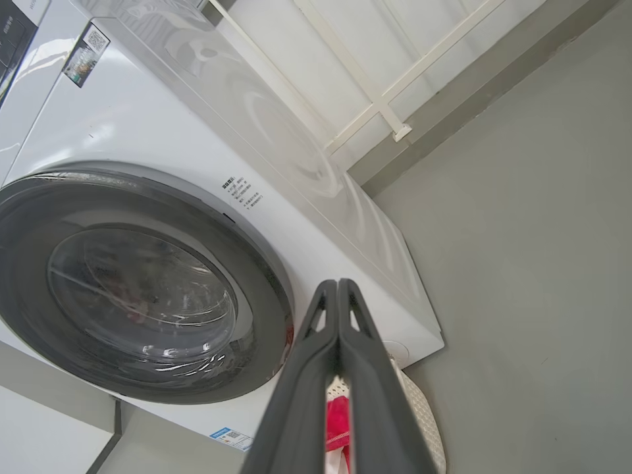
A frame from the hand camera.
Say which is nearer to the lens: point (313, 249) or point (443, 150).
A. point (313, 249) B. point (443, 150)

A

What's the camera's distance to point (576, 423)?
A. 39.4 centimetres B. 55.7 centimetres C. 19.7 centimetres D. 27.9 centimetres

A

Could you estimate how far point (367, 159) is from the camera?
A. 141.5 centimetres B. 257.4 centimetres

A

Give me the range from the camera to point (111, 134).
A. 40.8 centimetres B. 78.2 centimetres

A

Range to point (248, 123)?
A. 49.7 centimetres B. 28.5 centimetres C. 86.7 centimetres

A

Point (428, 259) is how far from the camera?
A. 25.7 centimetres B. 84.8 centimetres C. 46.7 centimetres

B

Please determine how far apart point (248, 123) and point (313, 249) are.
A. 10.9 centimetres B. 79.1 centimetres C. 40.8 centimetres D. 21.1 centimetres

D

